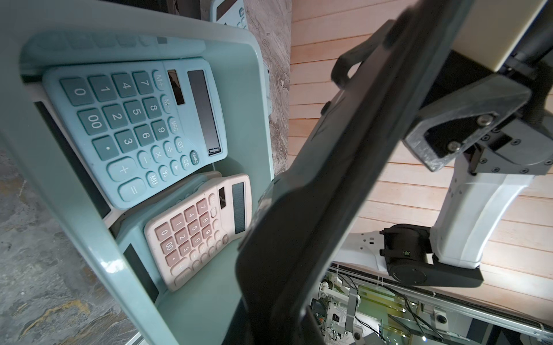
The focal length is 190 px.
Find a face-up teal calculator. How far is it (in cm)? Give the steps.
Pixel: (140, 114)
Edges: (74, 145), (214, 80)
Size in pixels = sqrt((214 - 74)^2 + (145 - 80)^2) = 154 px
Actual size ≈ 14.7 cm
Distance = focal length * actual size / size in pixels = 190 * 14.7 / 154 = 18.1 cm
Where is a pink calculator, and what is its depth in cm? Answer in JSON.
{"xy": [193, 230], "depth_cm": 24.1}
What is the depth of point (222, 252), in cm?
30.3
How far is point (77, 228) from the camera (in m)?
0.091
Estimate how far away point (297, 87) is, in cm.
73.4
